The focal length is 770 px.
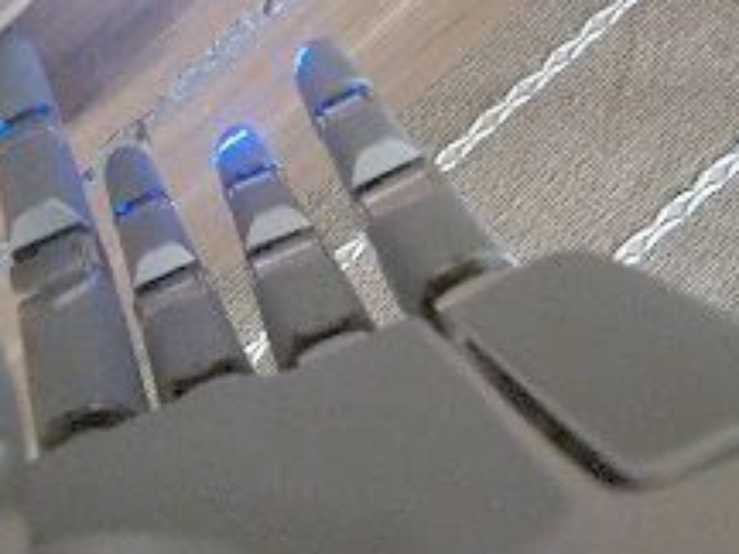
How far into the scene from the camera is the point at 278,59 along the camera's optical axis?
0.278 meters

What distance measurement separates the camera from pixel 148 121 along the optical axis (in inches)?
9.34

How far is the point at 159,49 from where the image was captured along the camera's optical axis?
20.8 centimetres

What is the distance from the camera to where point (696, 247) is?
479 millimetres

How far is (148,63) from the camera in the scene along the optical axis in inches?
8.21

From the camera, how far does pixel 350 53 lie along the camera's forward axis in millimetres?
334

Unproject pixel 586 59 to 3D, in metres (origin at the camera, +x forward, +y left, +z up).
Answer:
(0.493, -0.124, 0.122)

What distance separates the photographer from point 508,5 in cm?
47.5

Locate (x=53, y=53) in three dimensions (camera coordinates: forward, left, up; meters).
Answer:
(0.169, 0.076, 0.049)

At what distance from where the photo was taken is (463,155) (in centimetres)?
49.0

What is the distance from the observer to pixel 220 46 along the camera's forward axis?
234 millimetres

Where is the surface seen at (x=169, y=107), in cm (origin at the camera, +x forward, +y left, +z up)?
(24.2, 6.6, 5.1)
